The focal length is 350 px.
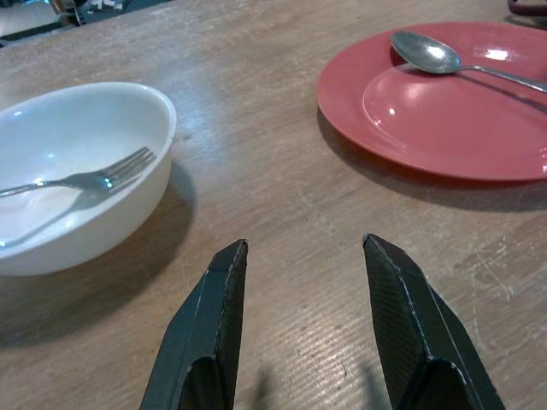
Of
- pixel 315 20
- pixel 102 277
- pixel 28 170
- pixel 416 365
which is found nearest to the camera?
pixel 416 365

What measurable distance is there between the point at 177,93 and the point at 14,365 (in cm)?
25.0

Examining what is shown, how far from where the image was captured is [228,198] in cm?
21.9

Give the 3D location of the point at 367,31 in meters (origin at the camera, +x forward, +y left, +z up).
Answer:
(0.365, -0.095, 0.183)

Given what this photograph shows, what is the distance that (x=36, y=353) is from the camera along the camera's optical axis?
0.165 metres

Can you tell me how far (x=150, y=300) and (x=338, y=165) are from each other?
13.7 cm

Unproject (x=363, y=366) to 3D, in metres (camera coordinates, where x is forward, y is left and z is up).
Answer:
(0.142, -0.035, -0.066)

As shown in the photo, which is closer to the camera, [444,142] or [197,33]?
[444,142]

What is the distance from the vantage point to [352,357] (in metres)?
0.145

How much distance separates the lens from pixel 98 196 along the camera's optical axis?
0.741 ft

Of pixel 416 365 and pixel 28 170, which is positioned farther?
pixel 28 170

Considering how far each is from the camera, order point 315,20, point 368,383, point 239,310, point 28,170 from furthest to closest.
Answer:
point 315,20 → point 28,170 → point 368,383 → point 239,310

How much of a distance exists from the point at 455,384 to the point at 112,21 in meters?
0.632

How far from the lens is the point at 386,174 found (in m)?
0.214

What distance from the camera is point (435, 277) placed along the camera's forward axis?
162 millimetres

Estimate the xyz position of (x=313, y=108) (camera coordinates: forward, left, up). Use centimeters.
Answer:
(27.6, -2.9, 7.6)

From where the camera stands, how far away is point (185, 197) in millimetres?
225

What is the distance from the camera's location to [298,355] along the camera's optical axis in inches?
5.82

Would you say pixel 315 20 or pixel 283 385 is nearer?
pixel 283 385

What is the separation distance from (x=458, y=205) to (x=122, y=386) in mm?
188

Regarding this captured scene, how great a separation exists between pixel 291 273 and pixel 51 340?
0.399ft

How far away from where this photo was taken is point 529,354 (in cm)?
13.6
